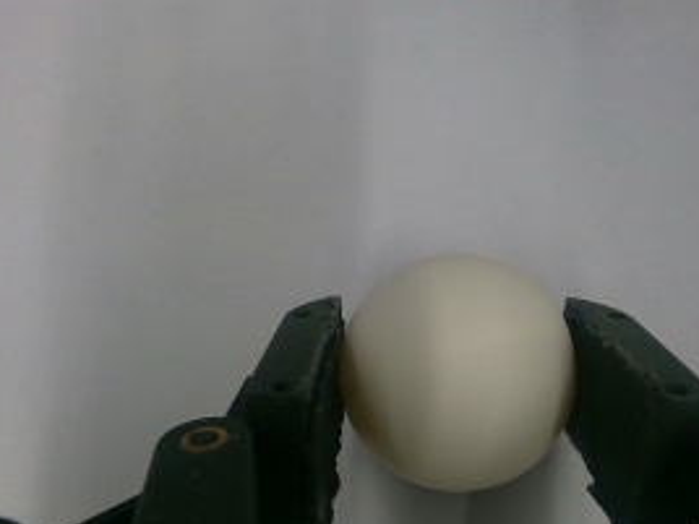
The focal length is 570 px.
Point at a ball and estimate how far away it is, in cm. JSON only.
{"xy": [460, 387], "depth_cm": 7.4}
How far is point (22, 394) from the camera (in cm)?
13.2
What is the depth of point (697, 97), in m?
0.126
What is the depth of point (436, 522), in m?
0.120
